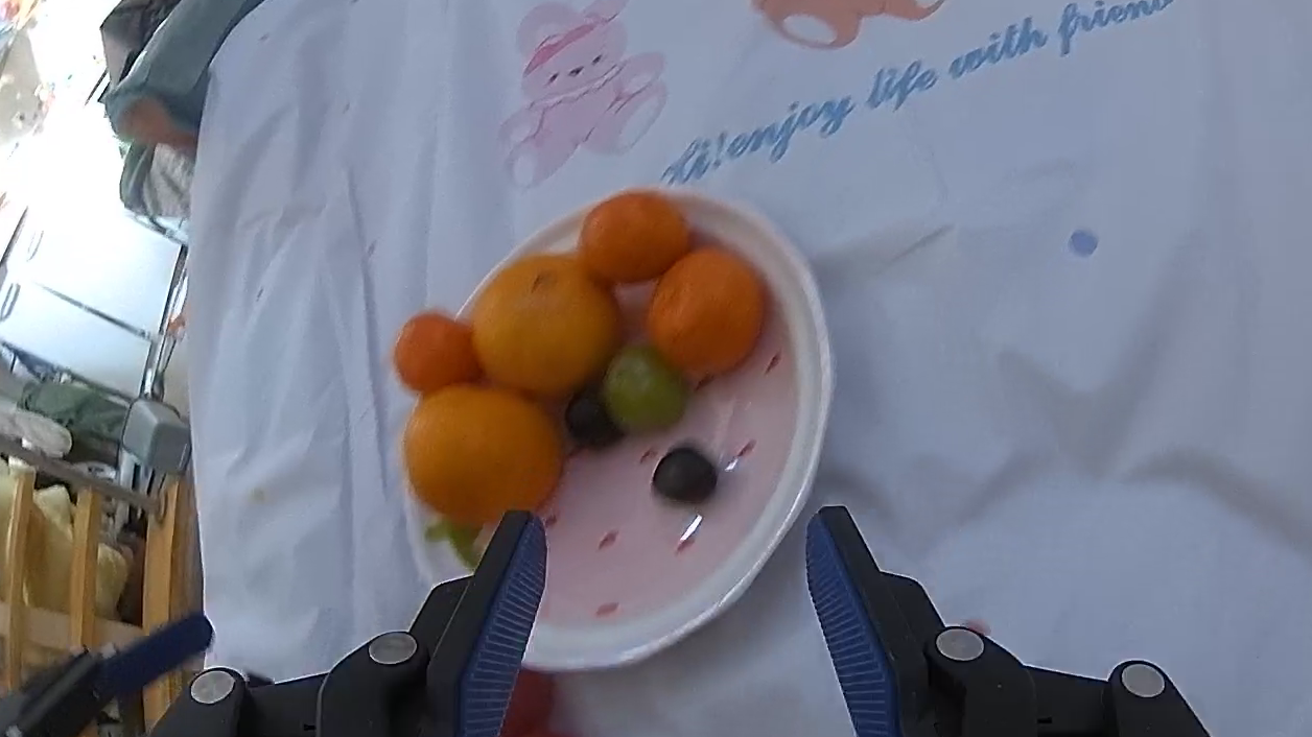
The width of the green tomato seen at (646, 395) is 0.033m.
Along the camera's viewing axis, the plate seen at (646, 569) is 0.229m out.
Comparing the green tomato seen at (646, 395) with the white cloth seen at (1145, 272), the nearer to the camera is the white cloth.
